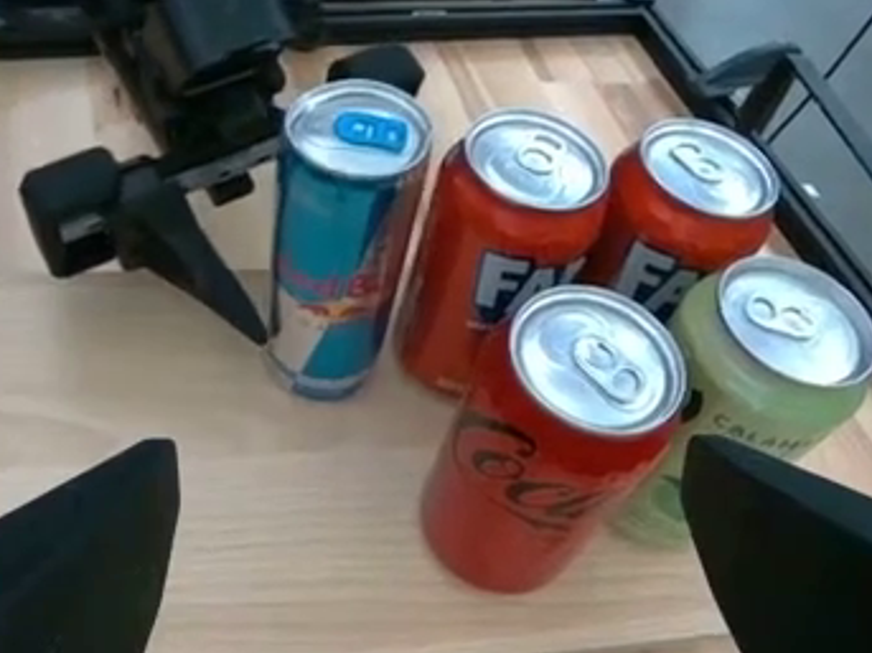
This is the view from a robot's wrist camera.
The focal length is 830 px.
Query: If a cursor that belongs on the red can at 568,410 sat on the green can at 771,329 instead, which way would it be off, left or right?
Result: Right
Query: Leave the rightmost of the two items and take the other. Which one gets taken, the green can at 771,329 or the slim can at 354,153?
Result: The slim can
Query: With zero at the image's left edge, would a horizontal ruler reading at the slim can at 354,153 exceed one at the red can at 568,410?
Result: No
